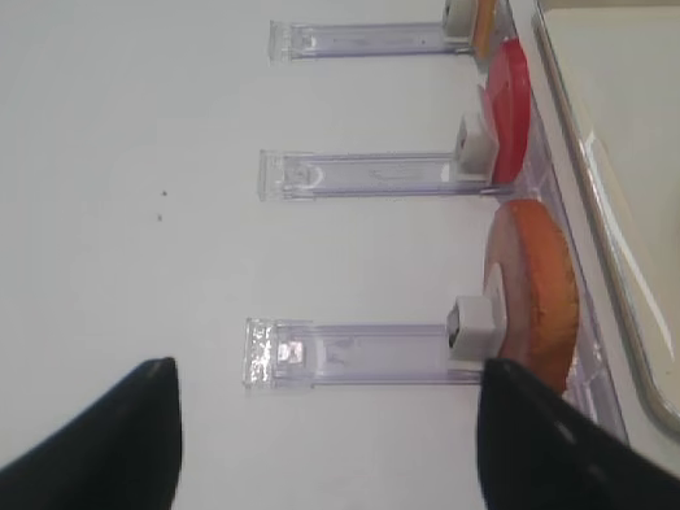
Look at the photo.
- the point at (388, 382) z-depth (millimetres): 335
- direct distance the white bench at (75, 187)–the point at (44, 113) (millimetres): 80
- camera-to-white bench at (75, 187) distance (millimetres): 413
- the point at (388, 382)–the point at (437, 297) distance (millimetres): 59
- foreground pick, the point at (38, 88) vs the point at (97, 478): point at (97, 478)
